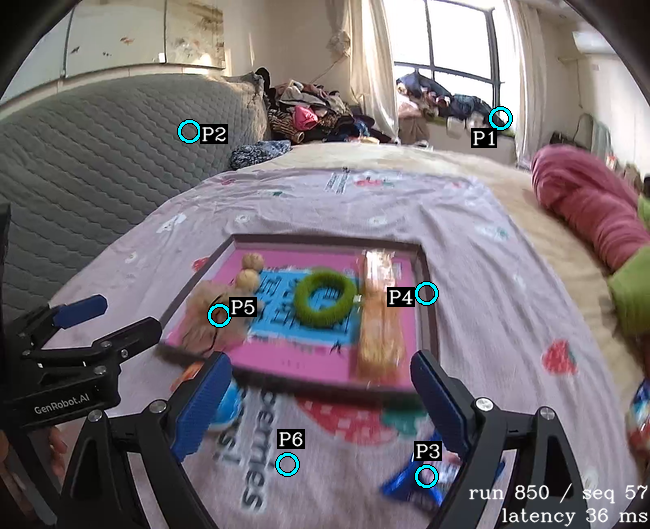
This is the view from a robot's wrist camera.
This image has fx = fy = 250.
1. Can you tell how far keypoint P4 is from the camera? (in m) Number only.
0.275
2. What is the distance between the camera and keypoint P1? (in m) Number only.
1.750
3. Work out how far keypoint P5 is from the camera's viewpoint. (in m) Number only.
0.241
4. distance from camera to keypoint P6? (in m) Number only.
0.155
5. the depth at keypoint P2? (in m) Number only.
0.790
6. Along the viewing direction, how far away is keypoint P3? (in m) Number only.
0.119
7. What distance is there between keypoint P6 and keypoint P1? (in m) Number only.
3.223
